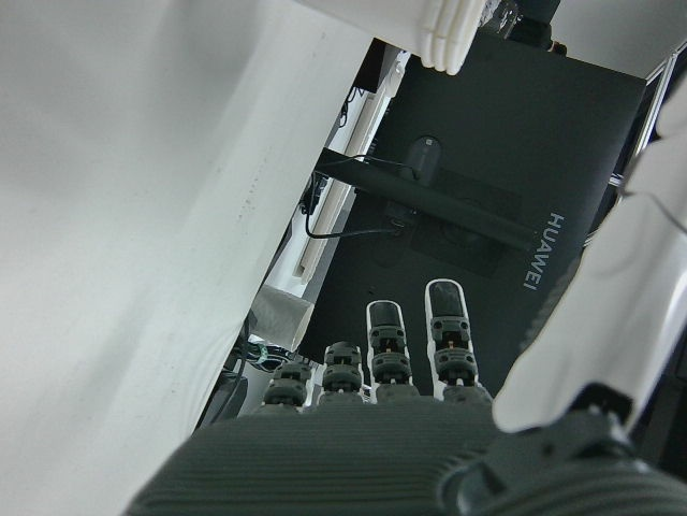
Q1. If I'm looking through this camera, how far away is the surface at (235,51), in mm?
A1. About 273 millimetres.

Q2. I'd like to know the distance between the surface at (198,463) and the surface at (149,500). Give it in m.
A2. About 0.010 metres.

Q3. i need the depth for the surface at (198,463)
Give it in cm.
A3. About 9.7 centimetres.

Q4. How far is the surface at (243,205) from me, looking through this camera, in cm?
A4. About 37.3 centimetres.

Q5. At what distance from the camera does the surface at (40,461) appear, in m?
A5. About 0.249 metres.

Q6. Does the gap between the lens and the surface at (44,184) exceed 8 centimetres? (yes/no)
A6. Yes.

